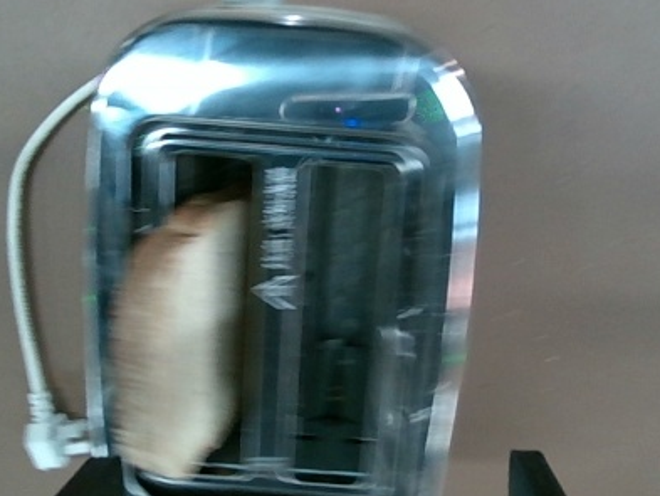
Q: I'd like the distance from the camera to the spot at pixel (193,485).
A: 29 centimeters
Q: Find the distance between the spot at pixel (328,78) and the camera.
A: 24 centimeters
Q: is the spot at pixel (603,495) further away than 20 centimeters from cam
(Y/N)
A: Y
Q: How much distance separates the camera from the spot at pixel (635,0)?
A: 39 centimeters
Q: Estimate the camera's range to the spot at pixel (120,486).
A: 15 centimeters
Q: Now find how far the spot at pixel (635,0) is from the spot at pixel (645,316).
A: 21 centimeters
